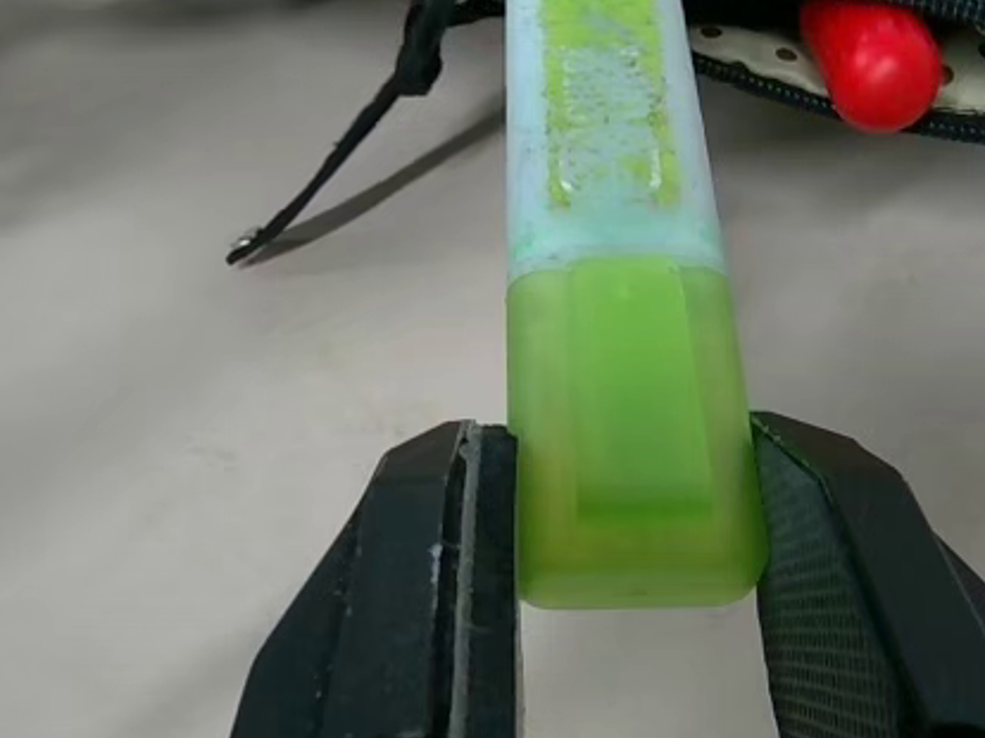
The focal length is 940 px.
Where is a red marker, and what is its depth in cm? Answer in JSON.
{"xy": [874, 48], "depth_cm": 14.8}
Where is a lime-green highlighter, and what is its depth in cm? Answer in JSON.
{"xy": [624, 377], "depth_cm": 9.1}
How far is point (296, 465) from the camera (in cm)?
18.2
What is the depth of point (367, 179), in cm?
21.5
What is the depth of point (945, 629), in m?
0.062
